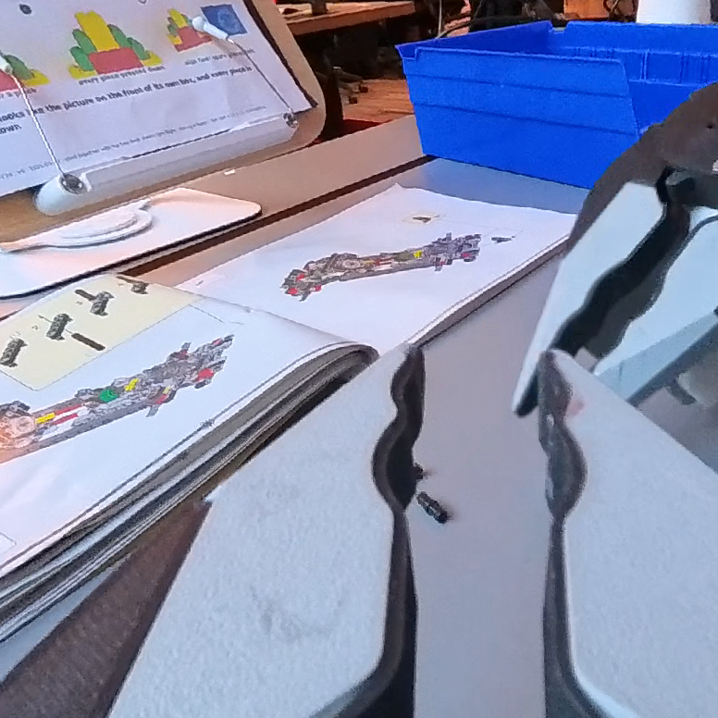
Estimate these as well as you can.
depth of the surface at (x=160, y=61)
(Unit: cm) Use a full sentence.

Seen from the camera, the surface at (x=160, y=61) lies at a depth of 56.9 centimeters.

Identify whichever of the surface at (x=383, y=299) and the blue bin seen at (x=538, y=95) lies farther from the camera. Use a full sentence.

Between the blue bin seen at (x=538, y=95) and the surface at (x=383, y=299), the one that lies farther from the camera is the blue bin seen at (x=538, y=95).

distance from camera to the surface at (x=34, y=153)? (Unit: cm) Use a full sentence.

The scene depth at the surface at (x=34, y=153) is 49.1 centimeters.

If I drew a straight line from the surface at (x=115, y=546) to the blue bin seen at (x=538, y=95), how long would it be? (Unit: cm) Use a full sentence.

The real-world distance between the surface at (x=115, y=546) and the blue bin seen at (x=538, y=95) is approximately 49.7 centimeters.

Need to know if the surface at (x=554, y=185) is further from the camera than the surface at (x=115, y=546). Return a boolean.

true

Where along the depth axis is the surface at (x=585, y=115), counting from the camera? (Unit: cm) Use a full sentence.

In camera coordinates, the surface at (x=585, y=115) has a depth of 58.4 centimeters.

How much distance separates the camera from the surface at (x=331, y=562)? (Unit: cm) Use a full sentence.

In camera coordinates, the surface at (x=331, y=562) has a depth of 8.5 centimeters.

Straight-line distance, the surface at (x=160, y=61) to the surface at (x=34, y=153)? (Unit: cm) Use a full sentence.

Between the surface at (x=160, y=61) and the surface at (x=34, y=153), the distance is 12.7 centimeters.

